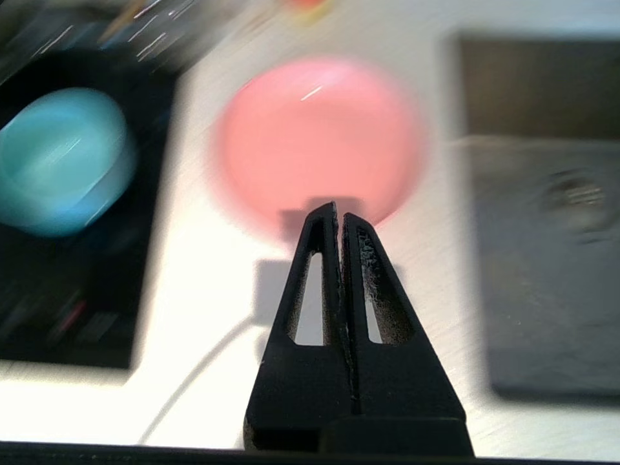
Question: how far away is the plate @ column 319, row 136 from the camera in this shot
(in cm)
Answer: 43.2 cm.

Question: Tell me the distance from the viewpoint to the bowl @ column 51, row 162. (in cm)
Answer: 37.1 cm.

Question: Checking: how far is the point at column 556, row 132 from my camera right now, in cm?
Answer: 44.0 cm.

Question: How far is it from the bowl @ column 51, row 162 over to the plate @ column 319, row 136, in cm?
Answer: 25.4 cm.

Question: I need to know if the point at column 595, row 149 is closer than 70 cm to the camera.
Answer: Yes.

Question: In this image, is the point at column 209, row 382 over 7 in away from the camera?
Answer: Yes.

